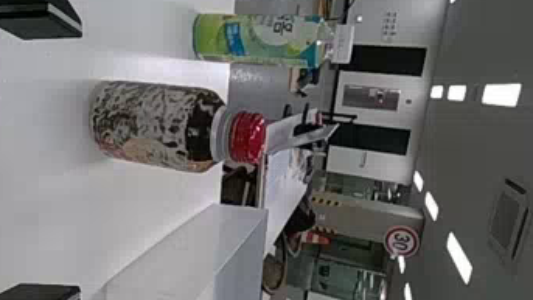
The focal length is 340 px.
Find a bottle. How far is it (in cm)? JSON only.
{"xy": [165, 126], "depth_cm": 23.4}
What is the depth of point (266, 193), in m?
1.307
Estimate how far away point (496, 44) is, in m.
5.067
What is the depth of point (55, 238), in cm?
25.4
